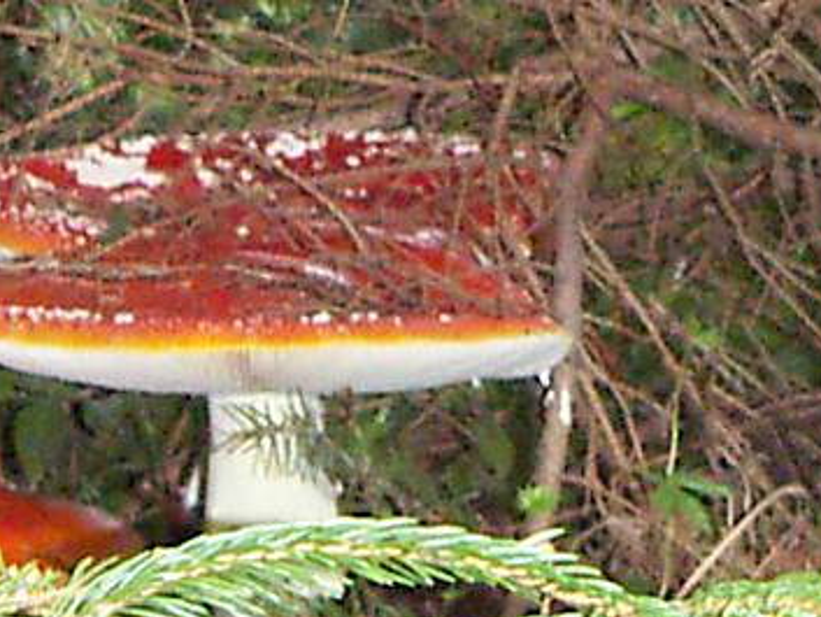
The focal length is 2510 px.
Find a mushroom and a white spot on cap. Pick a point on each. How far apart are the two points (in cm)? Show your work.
Mushroom: pixel (256, 334), depth ~ 53.3 cm
White spot on cap: pixel (112, 168), depth ~ 59.6 cm
Gap across the image ~ 5.5 cm
Depth gap = 59.6 - 53.3 = 6.3 cm
Distance = sqrt(gap across the image**2 + depth gap**2) = sqrt(5.5**2 + 6.3**2) = 8.4 cm
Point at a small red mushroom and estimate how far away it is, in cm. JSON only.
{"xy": [226, 173], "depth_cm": 57.8}
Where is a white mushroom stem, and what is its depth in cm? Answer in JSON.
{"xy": [263, 462], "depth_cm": 60.3}
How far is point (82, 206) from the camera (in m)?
0.583
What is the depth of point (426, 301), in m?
0.538
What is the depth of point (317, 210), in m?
0.568
